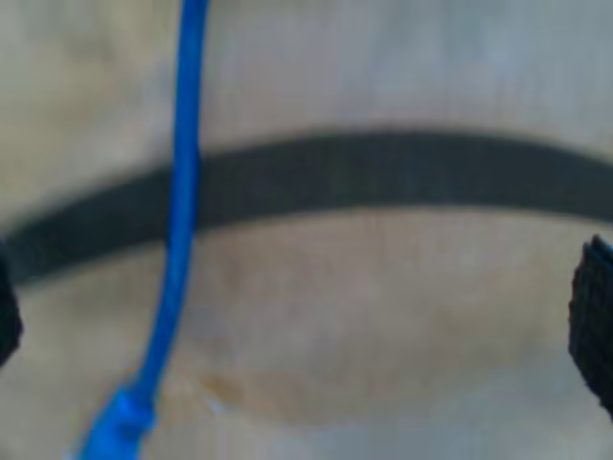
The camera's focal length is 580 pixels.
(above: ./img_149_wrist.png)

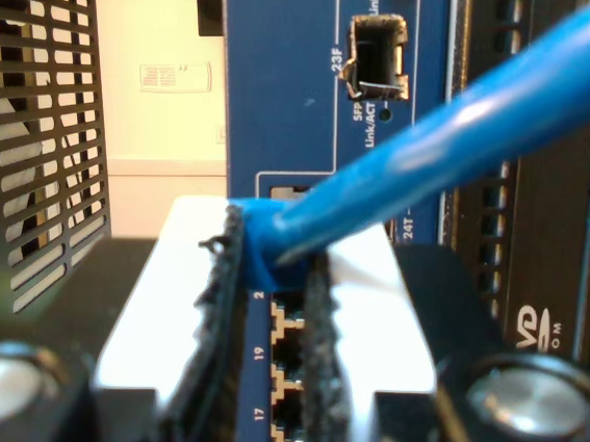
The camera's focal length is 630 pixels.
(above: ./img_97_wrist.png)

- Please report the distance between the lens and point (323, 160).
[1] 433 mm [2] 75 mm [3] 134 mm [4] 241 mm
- 3
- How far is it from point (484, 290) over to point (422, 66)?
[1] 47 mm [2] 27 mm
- 1
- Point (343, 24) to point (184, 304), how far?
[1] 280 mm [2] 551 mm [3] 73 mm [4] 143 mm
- 3
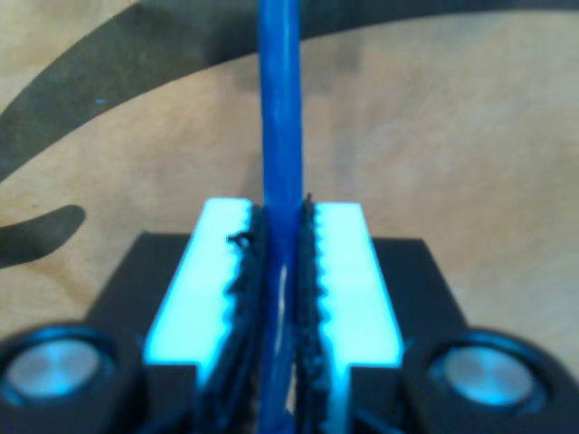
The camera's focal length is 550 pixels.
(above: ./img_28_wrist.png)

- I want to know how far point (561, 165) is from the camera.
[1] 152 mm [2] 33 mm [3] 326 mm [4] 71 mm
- 1
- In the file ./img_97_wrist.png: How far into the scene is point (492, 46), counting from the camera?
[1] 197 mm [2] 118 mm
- 2
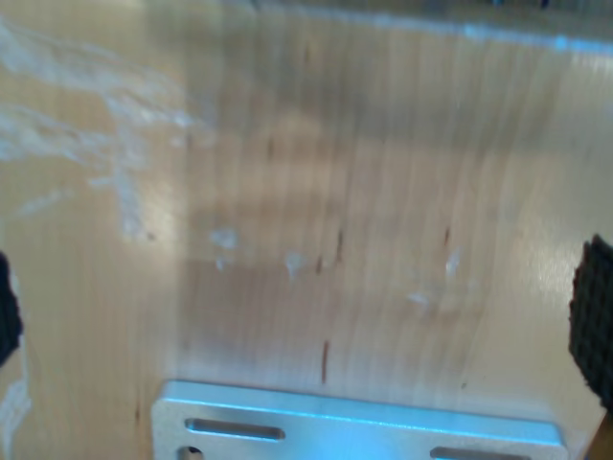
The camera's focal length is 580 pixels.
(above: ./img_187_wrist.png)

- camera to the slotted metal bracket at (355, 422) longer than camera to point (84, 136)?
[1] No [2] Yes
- 2
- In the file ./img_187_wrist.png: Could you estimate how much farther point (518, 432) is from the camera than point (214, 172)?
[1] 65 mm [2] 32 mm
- 2
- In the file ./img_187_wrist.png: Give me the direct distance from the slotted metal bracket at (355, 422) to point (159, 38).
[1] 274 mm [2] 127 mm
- 2
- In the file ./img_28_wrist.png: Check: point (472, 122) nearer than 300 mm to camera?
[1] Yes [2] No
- 1
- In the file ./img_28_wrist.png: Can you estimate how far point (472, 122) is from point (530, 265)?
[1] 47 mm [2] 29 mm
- 1
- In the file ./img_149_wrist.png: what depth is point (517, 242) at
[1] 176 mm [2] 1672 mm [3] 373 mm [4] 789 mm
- 1
